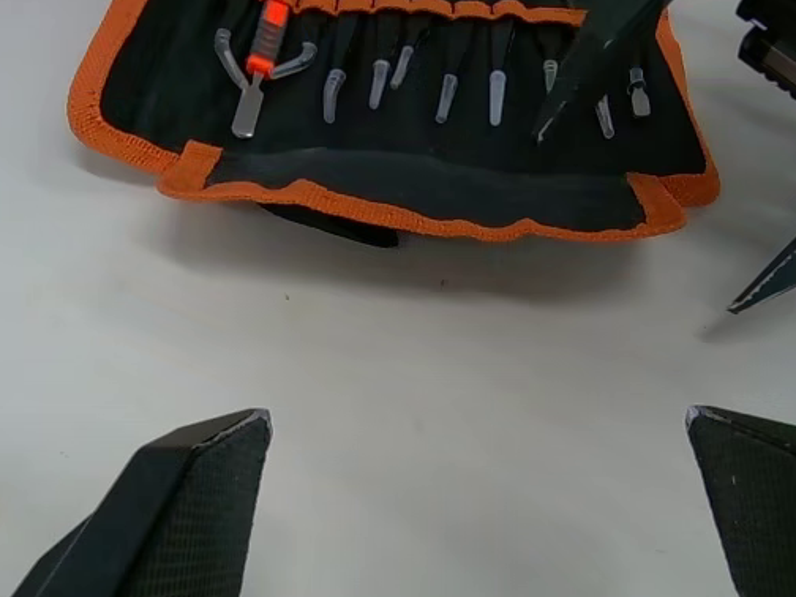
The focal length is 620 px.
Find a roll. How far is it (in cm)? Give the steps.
Position in the image: (398, 131)
Endpoints: (68, 117), (694, 117)
Apparent size = 694 - 68 = 626 px
Real size ≈ 22.0 cm
Depth = focal length · real size / apparent size = 620 · 22.0 / 626 = 21.8 cm
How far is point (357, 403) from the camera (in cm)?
16.9
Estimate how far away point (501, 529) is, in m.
0.151
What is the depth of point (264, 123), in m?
0.213
